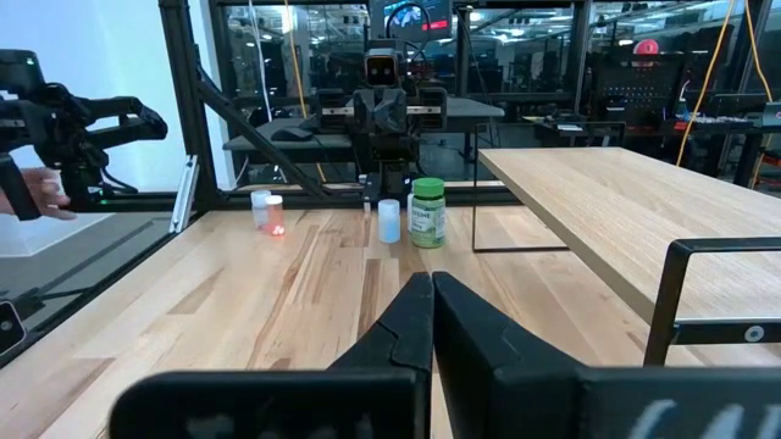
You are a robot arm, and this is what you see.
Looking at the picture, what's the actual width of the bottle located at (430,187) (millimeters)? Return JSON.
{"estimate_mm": 47}
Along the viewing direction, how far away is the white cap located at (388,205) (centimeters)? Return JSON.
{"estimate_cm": 58.7}
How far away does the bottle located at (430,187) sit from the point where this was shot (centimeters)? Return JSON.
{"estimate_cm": 55.0}
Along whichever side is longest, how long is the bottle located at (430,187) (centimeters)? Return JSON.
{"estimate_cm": 9.9}
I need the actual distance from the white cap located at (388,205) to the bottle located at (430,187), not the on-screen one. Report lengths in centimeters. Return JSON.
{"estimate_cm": 7.3}
